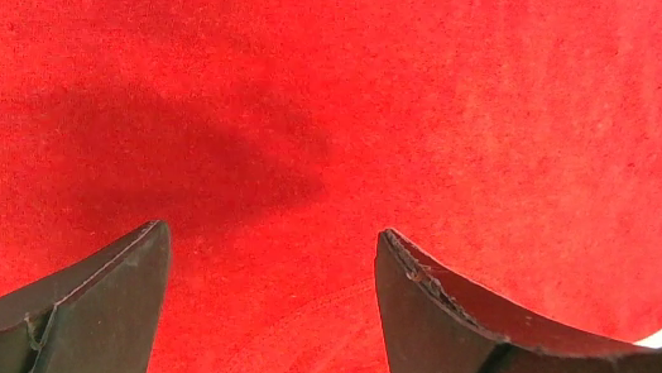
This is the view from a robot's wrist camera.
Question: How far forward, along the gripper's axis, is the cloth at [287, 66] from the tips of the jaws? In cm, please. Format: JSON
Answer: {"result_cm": 4.7}

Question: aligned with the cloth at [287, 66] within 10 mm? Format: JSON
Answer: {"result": false}

